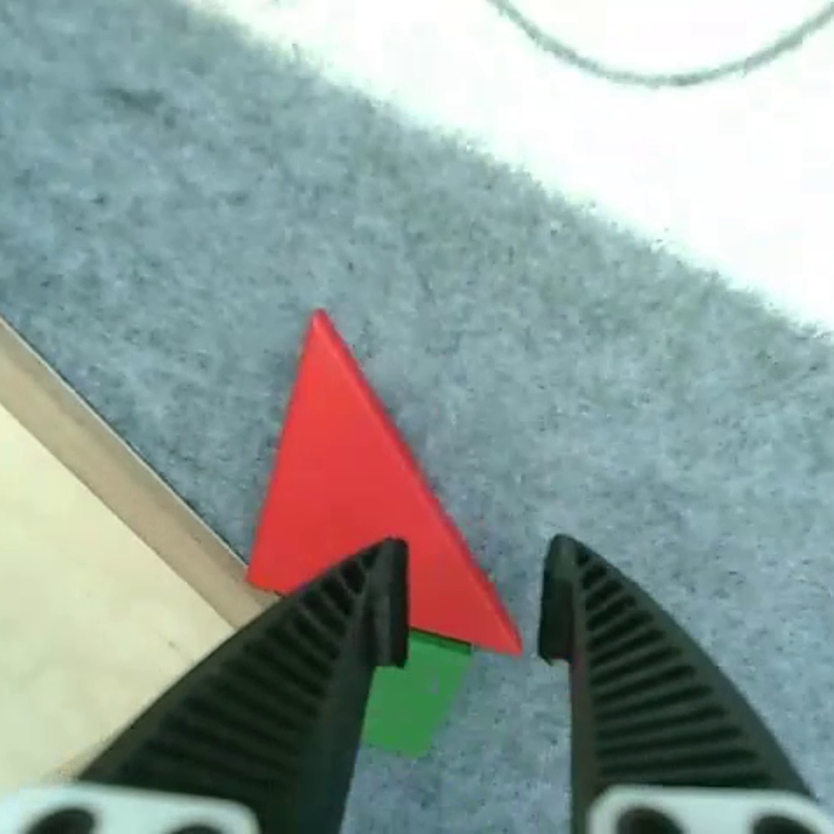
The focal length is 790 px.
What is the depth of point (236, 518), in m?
0.19
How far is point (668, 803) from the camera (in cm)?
7.2
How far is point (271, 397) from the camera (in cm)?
17.6
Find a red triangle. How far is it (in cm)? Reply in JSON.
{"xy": [352, 485], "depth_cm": 17.3}
